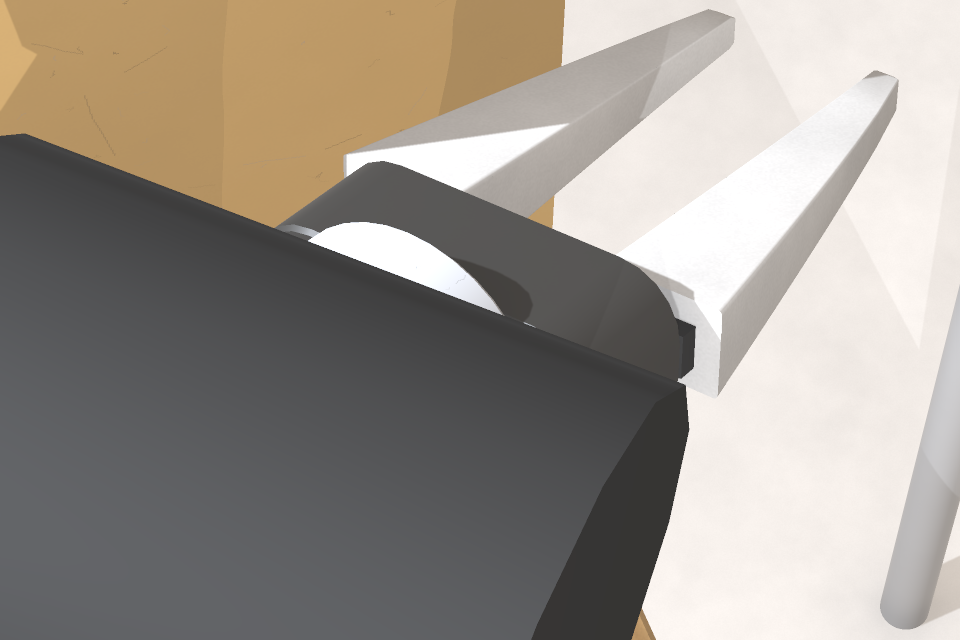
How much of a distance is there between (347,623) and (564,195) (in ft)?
5.461

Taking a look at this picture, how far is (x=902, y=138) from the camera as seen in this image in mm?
2119

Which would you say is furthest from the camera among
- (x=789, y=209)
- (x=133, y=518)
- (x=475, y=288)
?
(x=789, y=209)

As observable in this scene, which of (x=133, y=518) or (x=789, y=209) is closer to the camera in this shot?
(x=133, y=518)

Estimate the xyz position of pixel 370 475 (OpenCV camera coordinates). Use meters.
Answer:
(-0.014, 0.020, 0.442)

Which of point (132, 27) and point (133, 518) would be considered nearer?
point (133, 518)

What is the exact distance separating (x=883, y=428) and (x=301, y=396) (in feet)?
5.206

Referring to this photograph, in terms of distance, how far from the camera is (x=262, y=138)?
34.74 inches

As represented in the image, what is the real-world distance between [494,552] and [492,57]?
465mm

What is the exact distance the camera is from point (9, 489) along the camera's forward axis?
0.445m

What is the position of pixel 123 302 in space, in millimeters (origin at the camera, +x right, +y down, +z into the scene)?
(-47, -2, 455)

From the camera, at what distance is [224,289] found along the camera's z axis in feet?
1.514

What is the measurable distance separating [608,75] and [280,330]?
0.380m

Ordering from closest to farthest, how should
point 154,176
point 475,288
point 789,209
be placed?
point 475,288 → point 789,209 → point 154,176

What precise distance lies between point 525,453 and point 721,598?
1.521 meters

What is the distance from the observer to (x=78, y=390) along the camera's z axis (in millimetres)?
448

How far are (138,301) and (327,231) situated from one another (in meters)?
0.279

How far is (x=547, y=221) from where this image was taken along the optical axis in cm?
97.0

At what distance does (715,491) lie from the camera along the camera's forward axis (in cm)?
198.9

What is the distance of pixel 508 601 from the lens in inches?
17.04

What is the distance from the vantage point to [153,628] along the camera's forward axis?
440 millimetres

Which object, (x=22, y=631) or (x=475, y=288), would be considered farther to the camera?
(x=475, y=288)

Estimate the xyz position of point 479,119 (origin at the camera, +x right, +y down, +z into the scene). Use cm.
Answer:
(0.0, -4.7, 80.6)
